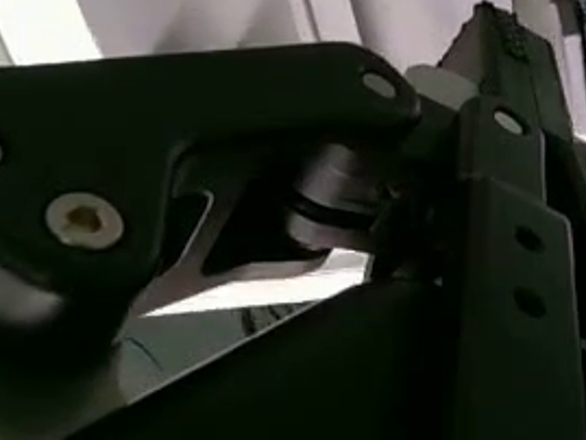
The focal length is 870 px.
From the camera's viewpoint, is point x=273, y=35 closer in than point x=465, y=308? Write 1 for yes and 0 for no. 0
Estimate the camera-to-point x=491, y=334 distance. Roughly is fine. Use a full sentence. Measured from the camera, point x=491, y=334 is 3 inches away.
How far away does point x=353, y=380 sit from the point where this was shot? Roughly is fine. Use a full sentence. The estimated depth of point x=353, y=380 from the camera is 3 inches.
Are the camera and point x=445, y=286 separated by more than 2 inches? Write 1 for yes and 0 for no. 1
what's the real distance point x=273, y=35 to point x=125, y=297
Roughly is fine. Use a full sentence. The segment joining point x=273, y=35 and point x=125, y=297 has a length of 8 inches.
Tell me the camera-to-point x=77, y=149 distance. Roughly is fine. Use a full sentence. In this image, the depth of point x=77, y=149 is roughly 3 inches.
